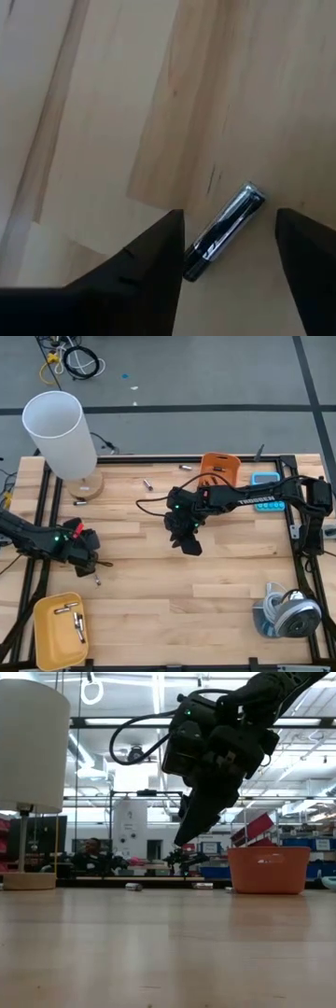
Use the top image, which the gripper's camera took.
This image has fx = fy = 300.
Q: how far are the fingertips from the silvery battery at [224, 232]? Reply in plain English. The Euclidean distance from the gripper fingertips to the silvery battery at [224, 232] is 6 mm.
